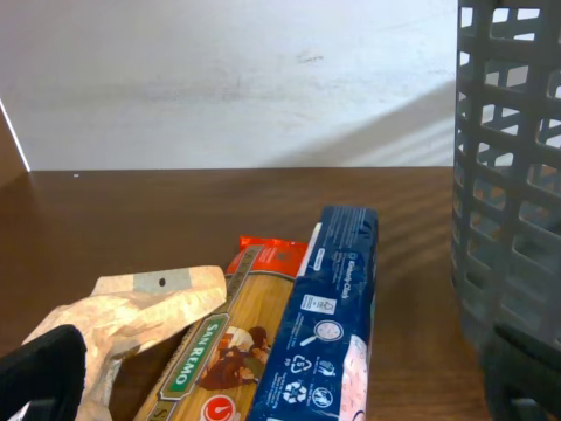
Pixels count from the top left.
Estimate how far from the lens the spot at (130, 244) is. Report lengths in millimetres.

468 mm

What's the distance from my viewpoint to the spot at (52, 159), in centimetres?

69.4 cm

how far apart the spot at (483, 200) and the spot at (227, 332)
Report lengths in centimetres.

20.1 cm

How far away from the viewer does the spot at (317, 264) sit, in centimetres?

28.3 cm

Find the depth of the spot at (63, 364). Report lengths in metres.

0.081 m

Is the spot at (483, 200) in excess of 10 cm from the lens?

Yes

